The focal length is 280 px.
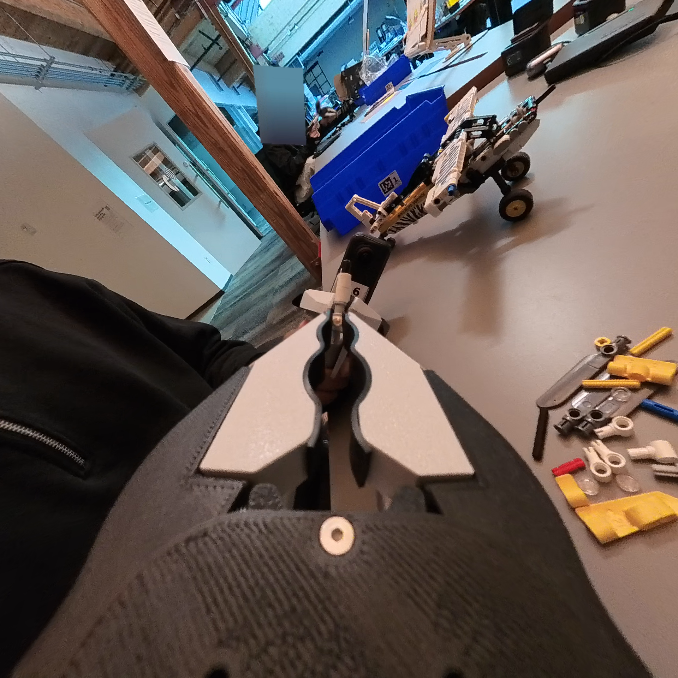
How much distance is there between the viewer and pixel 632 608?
0.373ft

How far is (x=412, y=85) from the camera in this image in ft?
3.98

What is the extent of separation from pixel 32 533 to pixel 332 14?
6.99 metres

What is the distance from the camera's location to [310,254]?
2.12 metres

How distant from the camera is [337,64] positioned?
491.6cm

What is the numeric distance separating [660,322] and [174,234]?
4.76 m

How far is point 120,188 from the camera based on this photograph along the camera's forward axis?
3.53m

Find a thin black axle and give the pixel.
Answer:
(346,266)

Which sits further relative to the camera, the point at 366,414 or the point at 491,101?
the point at 491,101

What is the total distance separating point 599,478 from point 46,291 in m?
0.47

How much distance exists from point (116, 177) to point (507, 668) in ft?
16.27

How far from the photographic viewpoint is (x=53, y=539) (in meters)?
0.19

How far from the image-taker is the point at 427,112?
1.576 ft

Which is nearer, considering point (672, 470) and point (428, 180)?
point (672, 470)

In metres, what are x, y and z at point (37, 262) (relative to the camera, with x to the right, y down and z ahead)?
(-3.912, -0.988, 3.692)

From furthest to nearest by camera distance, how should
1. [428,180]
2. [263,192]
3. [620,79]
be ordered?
[263,192] > [620,79] > [428,180]

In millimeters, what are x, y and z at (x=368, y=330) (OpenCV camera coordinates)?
(12, -3, 116)

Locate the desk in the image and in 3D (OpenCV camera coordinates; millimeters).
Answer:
(477, 311), at (126, -25, 259)

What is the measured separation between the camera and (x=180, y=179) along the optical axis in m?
4.32
